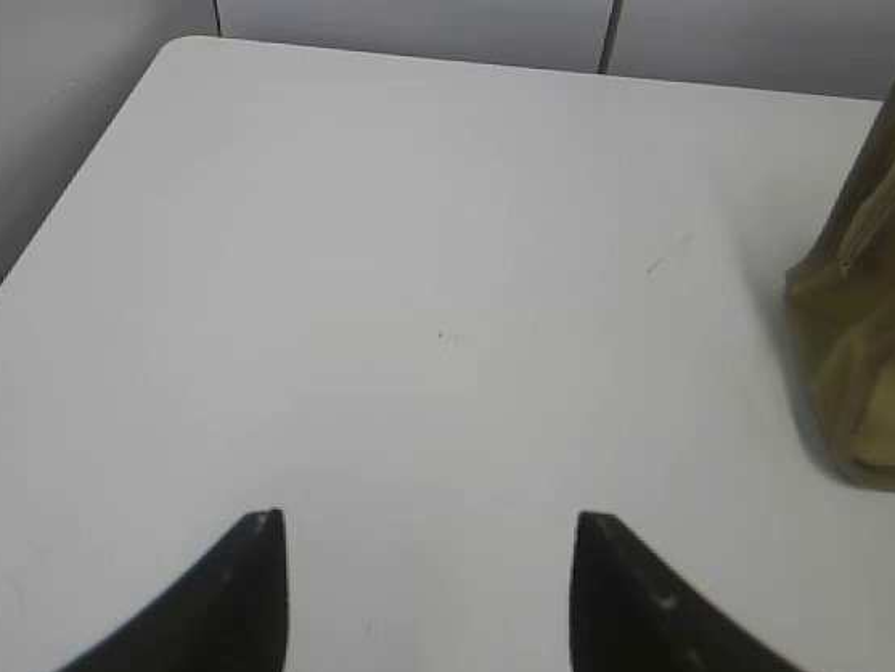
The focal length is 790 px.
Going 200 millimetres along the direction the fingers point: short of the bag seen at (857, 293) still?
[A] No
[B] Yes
B
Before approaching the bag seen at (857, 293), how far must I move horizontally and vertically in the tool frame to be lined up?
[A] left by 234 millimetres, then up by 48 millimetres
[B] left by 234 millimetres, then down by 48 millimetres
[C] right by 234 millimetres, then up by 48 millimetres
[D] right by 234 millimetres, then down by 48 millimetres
D
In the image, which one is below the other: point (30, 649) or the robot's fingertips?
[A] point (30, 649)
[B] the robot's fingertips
A
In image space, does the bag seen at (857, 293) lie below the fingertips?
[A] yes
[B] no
B
